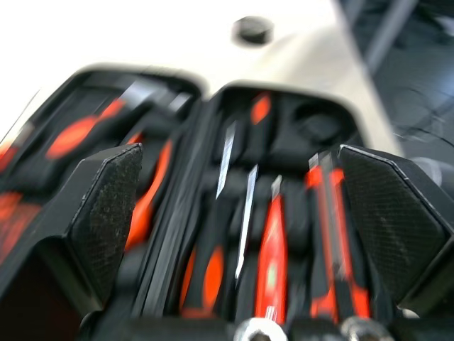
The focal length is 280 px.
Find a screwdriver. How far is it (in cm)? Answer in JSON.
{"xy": [272, 277], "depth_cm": 16.9}
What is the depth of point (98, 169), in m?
0.07
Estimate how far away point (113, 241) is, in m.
0.07
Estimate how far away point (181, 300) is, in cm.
16.0
